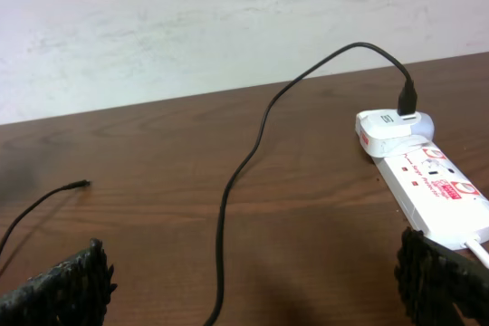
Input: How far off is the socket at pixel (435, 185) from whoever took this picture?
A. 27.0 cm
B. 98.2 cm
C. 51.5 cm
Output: A. 27.0 cm
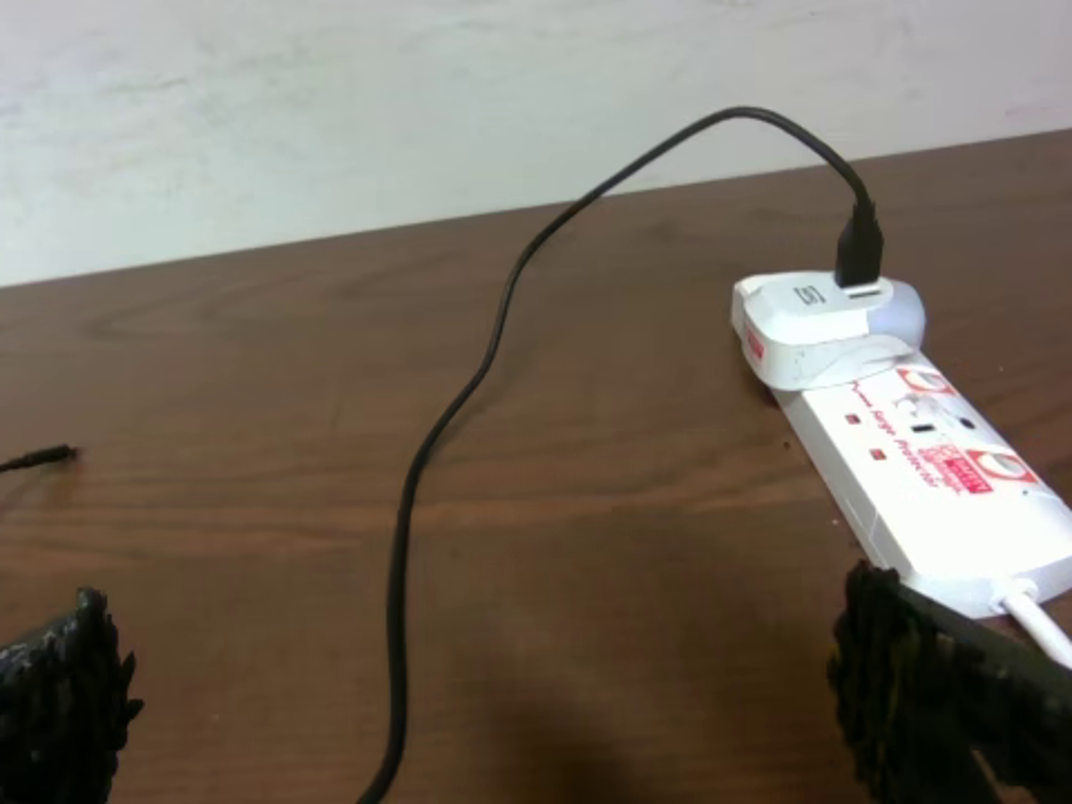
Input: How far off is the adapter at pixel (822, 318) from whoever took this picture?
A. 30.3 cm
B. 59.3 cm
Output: A. 30.3 cm
